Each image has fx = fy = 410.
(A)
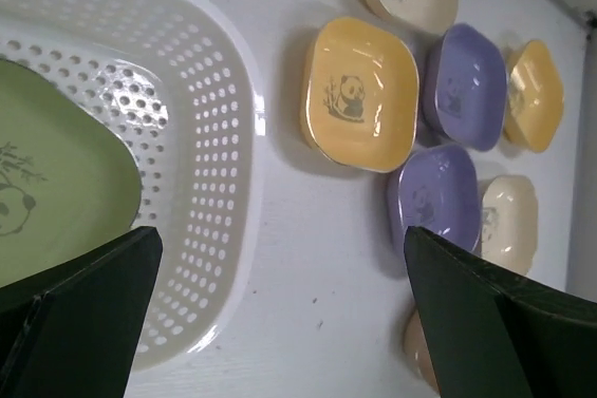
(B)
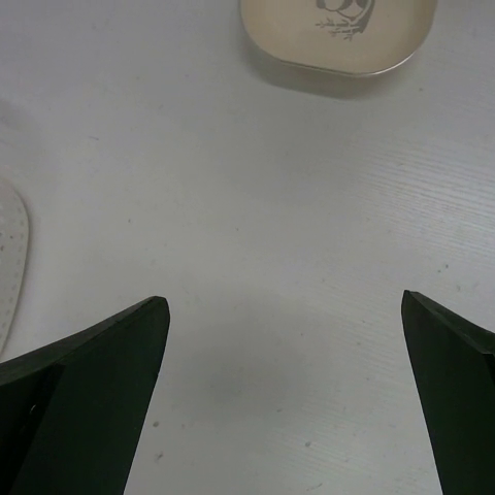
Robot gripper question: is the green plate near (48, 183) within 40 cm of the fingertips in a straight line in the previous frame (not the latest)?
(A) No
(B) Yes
(B)
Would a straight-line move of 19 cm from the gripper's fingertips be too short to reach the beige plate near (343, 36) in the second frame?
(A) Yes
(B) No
(A)
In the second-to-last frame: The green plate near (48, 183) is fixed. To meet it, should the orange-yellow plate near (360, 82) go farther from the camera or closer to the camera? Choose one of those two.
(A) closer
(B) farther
(A)
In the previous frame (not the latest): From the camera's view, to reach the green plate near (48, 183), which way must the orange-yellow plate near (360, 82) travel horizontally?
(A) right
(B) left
(B)
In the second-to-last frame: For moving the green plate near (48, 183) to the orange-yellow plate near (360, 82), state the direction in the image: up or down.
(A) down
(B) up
(B)
